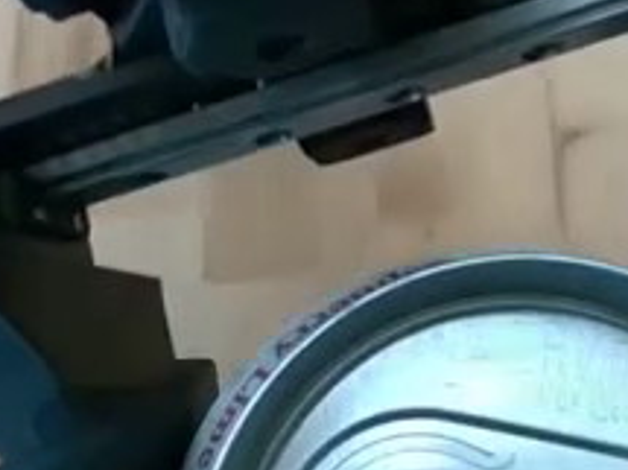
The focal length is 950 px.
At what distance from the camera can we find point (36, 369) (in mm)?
134

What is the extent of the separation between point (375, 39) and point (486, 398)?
2.11 inches

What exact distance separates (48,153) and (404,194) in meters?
0.116

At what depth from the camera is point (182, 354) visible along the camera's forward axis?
0.747 ft

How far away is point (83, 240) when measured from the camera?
0.155m

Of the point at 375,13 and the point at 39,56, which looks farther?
the point at 39,56

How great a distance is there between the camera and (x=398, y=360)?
0.276 ft

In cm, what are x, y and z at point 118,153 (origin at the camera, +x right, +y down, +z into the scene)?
(-2.7, -1.1, 13.4)

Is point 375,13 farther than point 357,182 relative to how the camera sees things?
No

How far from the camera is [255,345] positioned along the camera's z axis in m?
0.225

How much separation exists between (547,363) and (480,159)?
0.156 metres

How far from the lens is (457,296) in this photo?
86mm

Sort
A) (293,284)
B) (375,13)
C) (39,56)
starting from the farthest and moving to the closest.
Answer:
(39,56) > (293,284) > (375,13)

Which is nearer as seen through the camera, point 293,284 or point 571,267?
point 571,267

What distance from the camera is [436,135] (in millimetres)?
239

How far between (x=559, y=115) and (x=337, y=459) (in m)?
0.172

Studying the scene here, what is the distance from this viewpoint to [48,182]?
0.455 feet

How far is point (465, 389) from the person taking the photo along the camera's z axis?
0.271 feet

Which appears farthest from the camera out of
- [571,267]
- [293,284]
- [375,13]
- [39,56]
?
[39,56]

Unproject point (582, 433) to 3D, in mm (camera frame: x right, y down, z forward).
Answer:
(24, 17, 81)

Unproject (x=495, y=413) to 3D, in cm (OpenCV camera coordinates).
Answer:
(1.6, 1.6, 8.2)

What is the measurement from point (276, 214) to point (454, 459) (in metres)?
0.161
